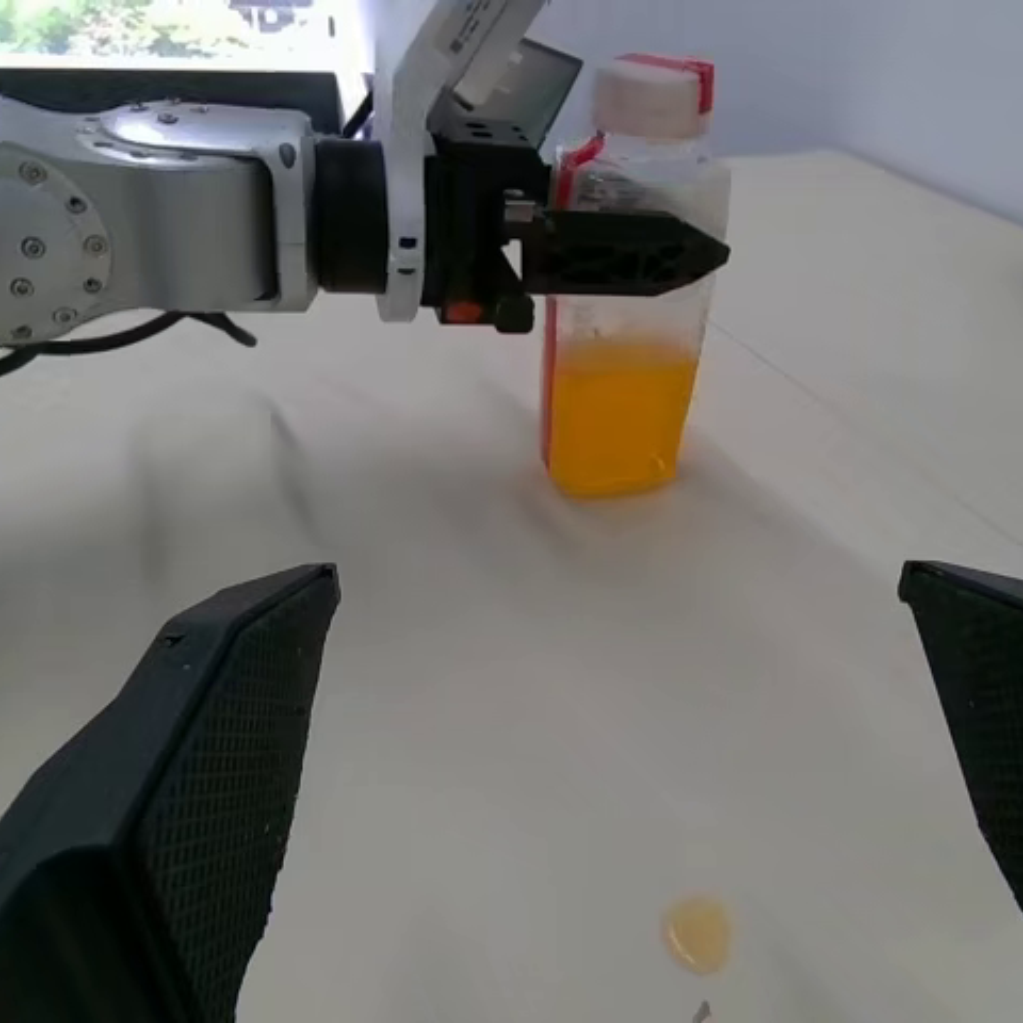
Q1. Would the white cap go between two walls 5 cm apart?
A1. yes

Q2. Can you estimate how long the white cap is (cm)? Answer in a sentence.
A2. The physical length of the white cap comes to roughly 3.9 cm.

